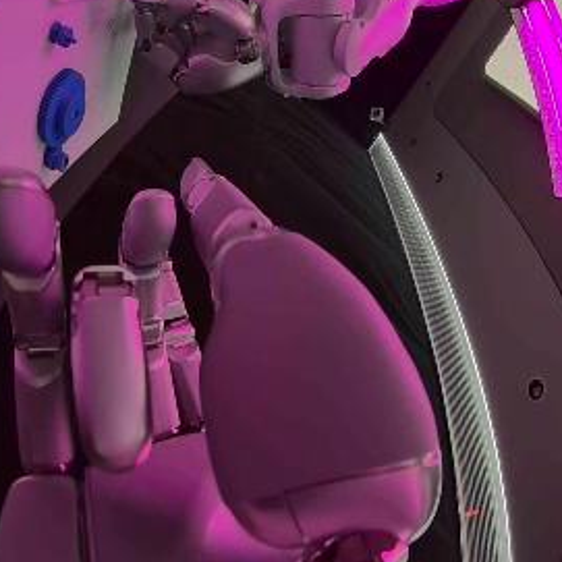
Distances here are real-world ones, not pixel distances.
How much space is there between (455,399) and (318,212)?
121.6 centimetres

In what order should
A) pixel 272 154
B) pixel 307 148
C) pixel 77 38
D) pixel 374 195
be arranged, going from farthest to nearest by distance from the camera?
pixel 374 195, pixel 307 148, pixel 272 154, pixel 77 38

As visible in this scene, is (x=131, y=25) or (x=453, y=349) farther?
(x=453, y=349)

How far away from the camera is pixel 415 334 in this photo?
5.552 ft

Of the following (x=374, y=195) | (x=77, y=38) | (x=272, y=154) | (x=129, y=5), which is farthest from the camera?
(x=374, y=195)

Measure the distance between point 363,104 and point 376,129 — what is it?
1.026 ft

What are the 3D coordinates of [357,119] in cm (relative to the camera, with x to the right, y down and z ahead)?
(92.3, -145.8, 297.2)

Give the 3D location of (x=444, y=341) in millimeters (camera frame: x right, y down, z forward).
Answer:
(1118, 326, 1742)

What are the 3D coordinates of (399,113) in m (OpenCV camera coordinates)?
(1.435, -1.530, 2.934)

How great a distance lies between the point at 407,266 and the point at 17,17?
240.8 cm

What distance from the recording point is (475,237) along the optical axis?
1.796 metres

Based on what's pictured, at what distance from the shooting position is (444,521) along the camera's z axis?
42.51 inches

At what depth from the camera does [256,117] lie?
162.7 cm

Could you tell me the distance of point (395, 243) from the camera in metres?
2.228

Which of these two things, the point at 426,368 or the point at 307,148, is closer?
the point at 426,368

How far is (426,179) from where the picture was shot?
7.791 feet

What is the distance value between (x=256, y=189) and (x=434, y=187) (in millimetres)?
1837

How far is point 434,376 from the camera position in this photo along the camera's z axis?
5.357ft

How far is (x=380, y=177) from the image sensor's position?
2934 mm

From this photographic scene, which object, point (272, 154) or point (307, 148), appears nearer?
point (272, 154)

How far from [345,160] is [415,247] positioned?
853 millimetres

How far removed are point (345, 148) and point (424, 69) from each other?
1.373m

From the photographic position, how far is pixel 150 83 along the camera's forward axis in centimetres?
42.8
